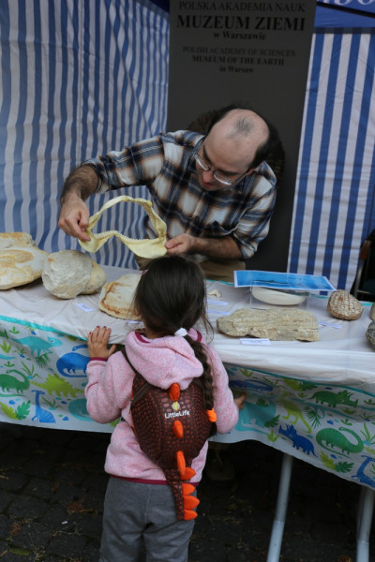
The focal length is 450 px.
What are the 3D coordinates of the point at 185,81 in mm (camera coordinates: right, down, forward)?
(-14, -1207, 2727)

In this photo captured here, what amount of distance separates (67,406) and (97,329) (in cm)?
40

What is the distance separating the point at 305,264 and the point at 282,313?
102 inches

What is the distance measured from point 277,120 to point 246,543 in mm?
2189

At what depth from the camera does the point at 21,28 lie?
253 centimetres

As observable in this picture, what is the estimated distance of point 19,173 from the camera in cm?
279

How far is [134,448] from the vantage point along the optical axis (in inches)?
45.8

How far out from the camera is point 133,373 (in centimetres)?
114

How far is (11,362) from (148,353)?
76cm

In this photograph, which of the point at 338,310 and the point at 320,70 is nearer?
the point at 338,310

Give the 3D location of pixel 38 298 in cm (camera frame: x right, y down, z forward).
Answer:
(-55, 6, 168)

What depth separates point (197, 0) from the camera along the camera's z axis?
8.27ft

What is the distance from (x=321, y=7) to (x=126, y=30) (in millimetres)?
1448

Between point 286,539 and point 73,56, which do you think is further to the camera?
point 73,56

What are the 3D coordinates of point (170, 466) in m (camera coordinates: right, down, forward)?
(-0.04, 0.46, 1.12)

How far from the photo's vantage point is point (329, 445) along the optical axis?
1419 mm

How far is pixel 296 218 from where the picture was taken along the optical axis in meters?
3.92

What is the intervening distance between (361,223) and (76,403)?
3013mm

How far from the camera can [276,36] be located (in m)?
2.46

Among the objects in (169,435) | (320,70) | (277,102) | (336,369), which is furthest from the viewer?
(320,70)

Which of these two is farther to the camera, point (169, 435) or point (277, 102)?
point (277, 102)

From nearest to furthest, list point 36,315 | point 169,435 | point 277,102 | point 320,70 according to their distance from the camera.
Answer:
point 169,435
point 36,315
point 277,102
point 320,70

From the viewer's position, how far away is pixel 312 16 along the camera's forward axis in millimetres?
2354
